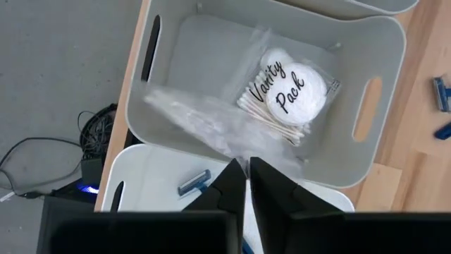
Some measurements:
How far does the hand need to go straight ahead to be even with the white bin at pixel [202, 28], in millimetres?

around 161 mm

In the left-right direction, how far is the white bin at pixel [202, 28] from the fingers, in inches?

1.4 in to the left

